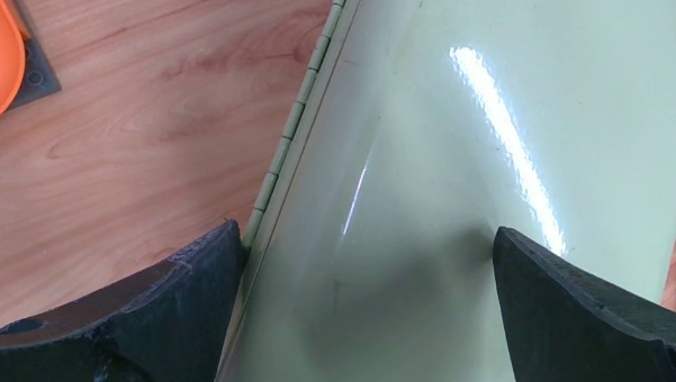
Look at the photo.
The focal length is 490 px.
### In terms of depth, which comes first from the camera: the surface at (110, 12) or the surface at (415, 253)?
The surface at (415, 253)

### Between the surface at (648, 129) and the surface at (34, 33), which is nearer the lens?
The surface at (648, 129)

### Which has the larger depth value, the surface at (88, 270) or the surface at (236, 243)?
The surface at (88, 270)

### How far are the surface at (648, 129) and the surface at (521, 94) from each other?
2.3 in

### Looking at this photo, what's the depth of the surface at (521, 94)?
5.9 in

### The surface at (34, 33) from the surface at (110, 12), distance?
1.8 in

